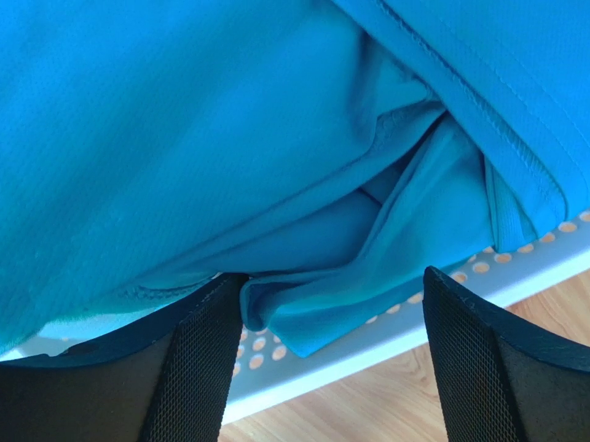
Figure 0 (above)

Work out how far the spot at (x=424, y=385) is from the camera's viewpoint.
270 millimeters
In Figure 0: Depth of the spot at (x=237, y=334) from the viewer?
134 millimeters
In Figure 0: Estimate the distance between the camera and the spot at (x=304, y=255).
156 millimeters
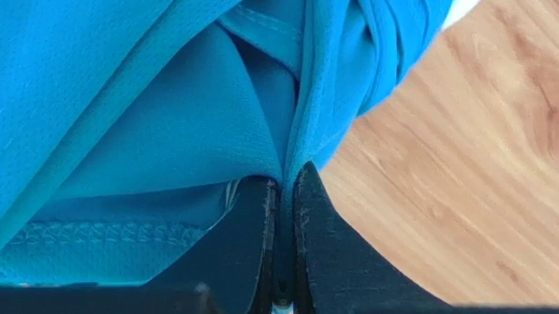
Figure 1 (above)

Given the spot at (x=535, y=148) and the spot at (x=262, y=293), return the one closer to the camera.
the spot at (x=262, y=293)
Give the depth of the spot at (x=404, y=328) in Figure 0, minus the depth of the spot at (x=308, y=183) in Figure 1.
41 millimeters
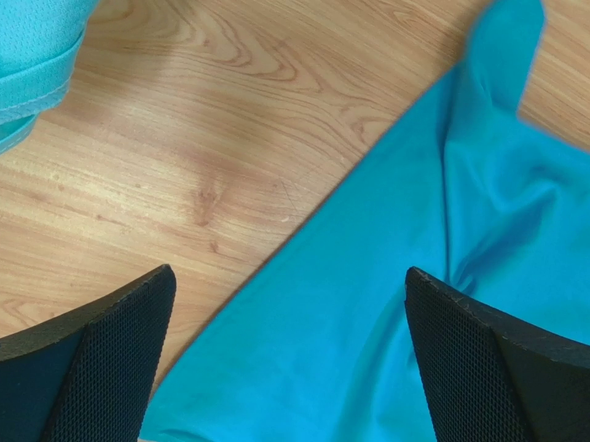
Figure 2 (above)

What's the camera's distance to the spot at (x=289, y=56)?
246 millimeters
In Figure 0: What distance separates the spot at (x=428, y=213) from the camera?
155 millimeters
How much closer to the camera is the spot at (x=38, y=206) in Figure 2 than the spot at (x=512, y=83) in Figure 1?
157 millimeters
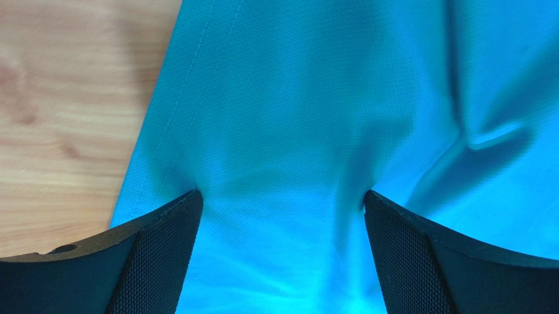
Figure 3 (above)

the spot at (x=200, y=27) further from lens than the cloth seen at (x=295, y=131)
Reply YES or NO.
NO
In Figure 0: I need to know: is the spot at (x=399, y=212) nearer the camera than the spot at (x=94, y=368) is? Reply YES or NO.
NO
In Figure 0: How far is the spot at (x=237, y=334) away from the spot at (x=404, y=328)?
71 millimeters
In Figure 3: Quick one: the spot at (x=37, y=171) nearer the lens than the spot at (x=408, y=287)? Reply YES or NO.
NO
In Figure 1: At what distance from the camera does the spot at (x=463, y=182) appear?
411 millimeters
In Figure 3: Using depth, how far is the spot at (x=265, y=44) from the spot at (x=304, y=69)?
19 millimeters
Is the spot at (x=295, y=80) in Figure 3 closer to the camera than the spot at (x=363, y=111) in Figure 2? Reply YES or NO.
YES
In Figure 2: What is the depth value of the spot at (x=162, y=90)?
240 millimeters
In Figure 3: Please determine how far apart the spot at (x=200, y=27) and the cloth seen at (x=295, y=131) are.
57 millimeters
